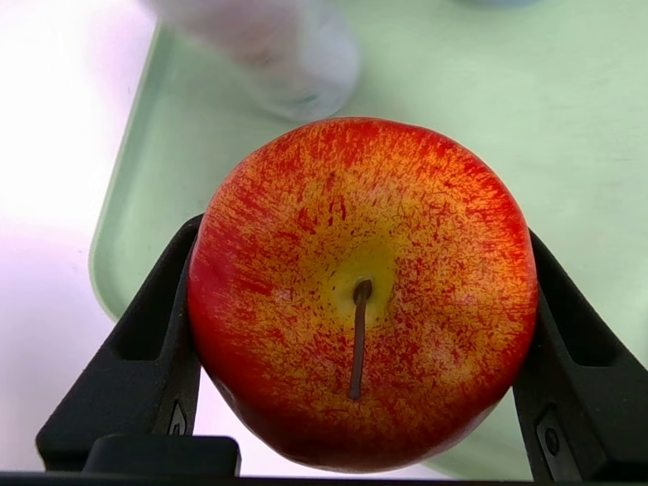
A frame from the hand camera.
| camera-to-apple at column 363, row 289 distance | 0.084 metres. |
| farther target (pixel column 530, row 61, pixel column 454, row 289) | Pixel column 530, row 61. |
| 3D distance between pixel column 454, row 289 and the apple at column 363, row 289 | 0.017 metres. |
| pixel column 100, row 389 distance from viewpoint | 0.074 metres. |
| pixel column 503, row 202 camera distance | 0.089 metres. |
